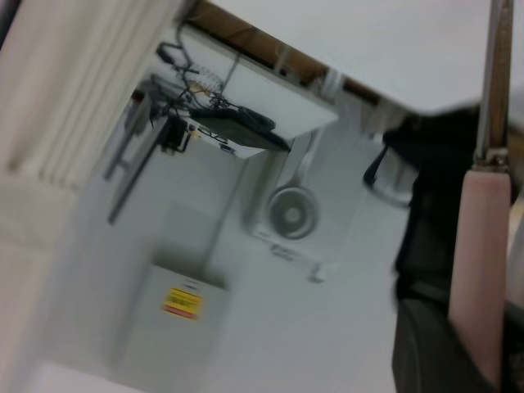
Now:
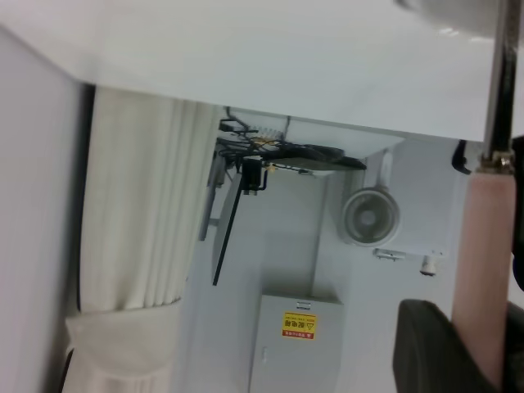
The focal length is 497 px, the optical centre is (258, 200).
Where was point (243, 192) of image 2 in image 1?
[160, 148]
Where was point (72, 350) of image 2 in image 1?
out of view
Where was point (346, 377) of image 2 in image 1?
[214, 363]
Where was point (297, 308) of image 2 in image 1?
[185, 286]
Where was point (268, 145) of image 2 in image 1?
[204, 95]
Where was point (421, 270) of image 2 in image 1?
[311, 276]
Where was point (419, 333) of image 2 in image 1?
on the gripper
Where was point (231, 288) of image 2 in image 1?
[121, 251]
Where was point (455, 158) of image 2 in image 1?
[367, 174]
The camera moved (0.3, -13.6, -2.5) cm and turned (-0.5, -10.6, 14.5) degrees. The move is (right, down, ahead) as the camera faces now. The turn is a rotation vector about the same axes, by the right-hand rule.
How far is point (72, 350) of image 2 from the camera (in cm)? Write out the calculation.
Match in image 1: out of view, so can't triangulate
Depth by eye ≈ 74.2 cm
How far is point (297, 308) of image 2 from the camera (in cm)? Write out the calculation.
Match in image 1: (185, 286)
Lens distortion: small
Without the rotation = (185, 286) rotated by (0.5, 10.6, -14.5) degrees = (300, 285)
Disparity in y = 285 - 308 = -23 px
Pixels from centre = 285 - 200 = 85 px
Depth = (focal length * move down - pixels from centre * move ahead) / disparity = (497 * (-13.6) - 85 * (-2.5)) / (-23) = (-6759.2 - (-212.5)) / (-23) = -6546.7 / (-23) = 284.6 cm
